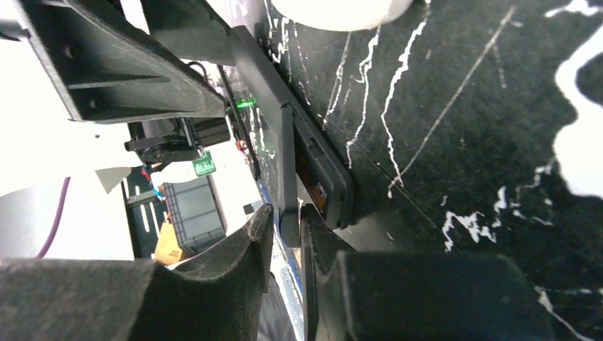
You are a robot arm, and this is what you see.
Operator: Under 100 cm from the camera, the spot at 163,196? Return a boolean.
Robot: false
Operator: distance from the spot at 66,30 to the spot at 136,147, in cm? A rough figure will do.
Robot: around 26 cm
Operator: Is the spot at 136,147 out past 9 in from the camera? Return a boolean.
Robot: true
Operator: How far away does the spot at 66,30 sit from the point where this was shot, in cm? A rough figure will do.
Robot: around 15 cm
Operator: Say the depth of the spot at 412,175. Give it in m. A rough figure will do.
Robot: around 0.08 m
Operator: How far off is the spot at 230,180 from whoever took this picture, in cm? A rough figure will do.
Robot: around 241 cm
